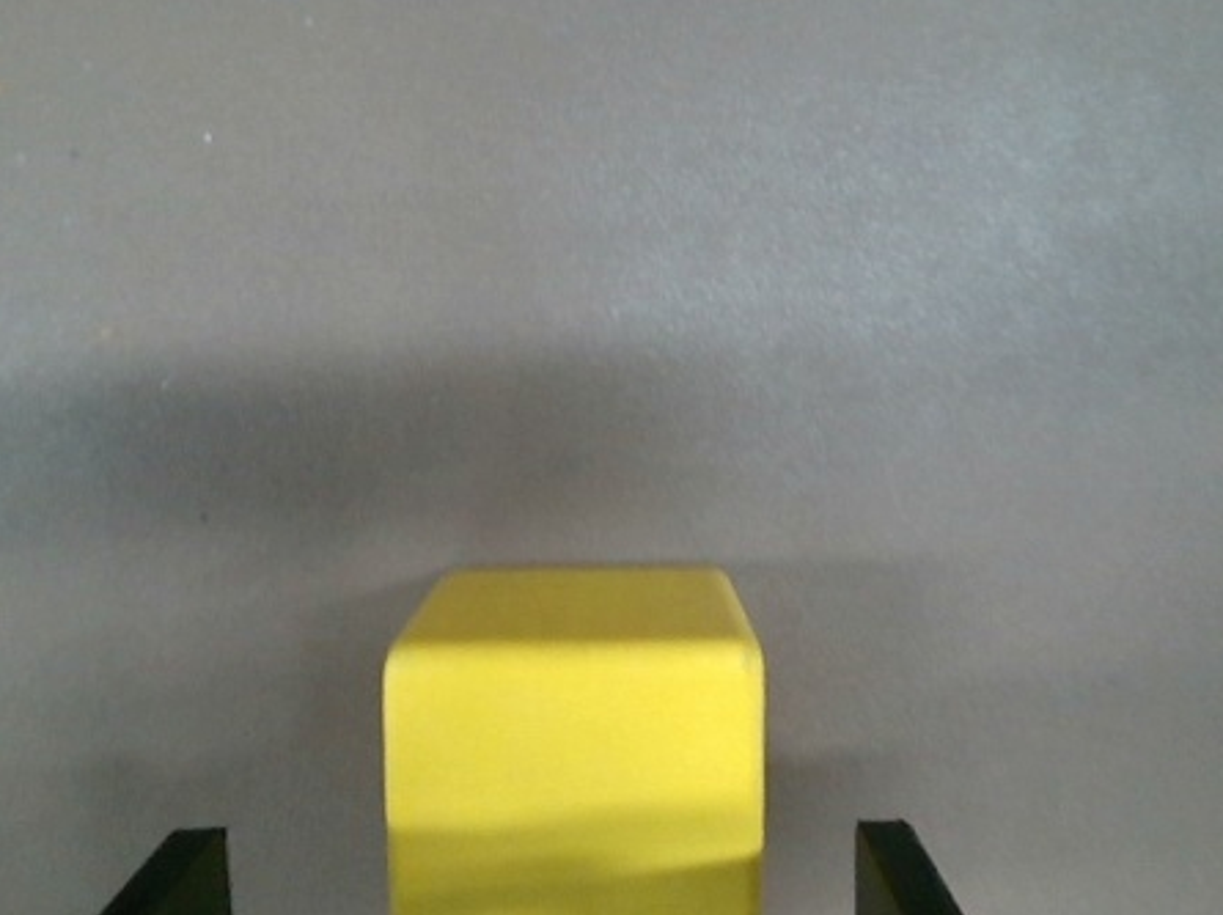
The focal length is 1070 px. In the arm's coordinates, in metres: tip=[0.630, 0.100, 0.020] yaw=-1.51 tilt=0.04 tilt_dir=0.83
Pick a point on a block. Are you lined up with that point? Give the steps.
Block: pixel (575, 776)
Spot straight below the gripper: (544, 844)
Offset right in the image ≈ 0.007 m
Offset up in the image ≈ 0.021 m
Image right, in the arm's axes = (cos(yaw), sin(yaw)) = (cos(-1.51), sin(-1.51)) = (0.061, -0.998)
Image up, in the arm's axes = (-sin(yaw), cos(yaw)) = (0.998, 0.061)
Move = offset right × image right + offset up × image up = 0.007 × (0.061, -0.998) + 0.021 × (0.998, 0.061) = (0.021, -0.006) m
New position = tip + move = (0.630, 0.100) + (0.021, -0.006) = (0.651, 0.094) m
Length of the move = √(0.021² + (-0.006)²) = 0.022 m
Lined up (within 0.02 m)? 0.022 ≥ 0.02, so no
